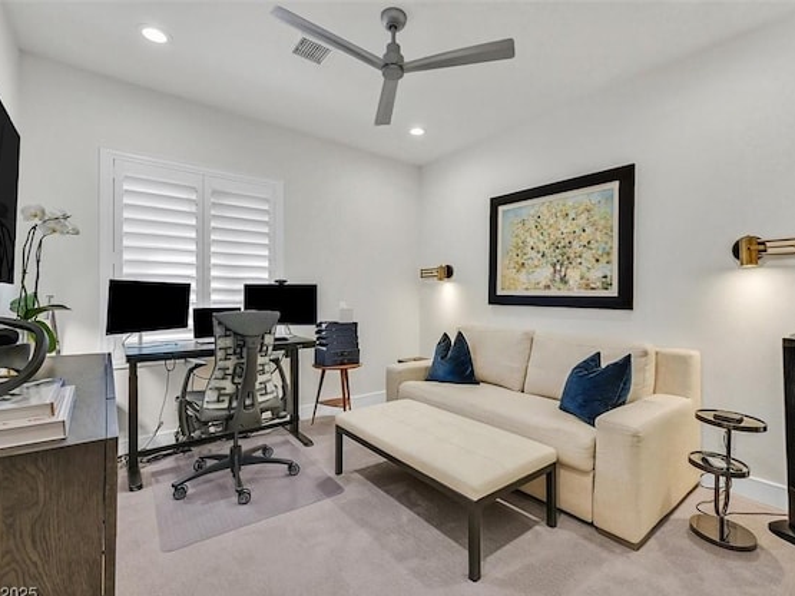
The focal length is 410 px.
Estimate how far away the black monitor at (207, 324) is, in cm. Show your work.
Edge pixels: (192, 311), (240, 309)
Real size ≈ 38.2 cm
Size in the image = √((240 − 192)² + (311 − 309)²) = 48 px
Depth = focal length × real size ÷ size in the image = 410 × 38.2 ÷ 48 = 326.3 cm
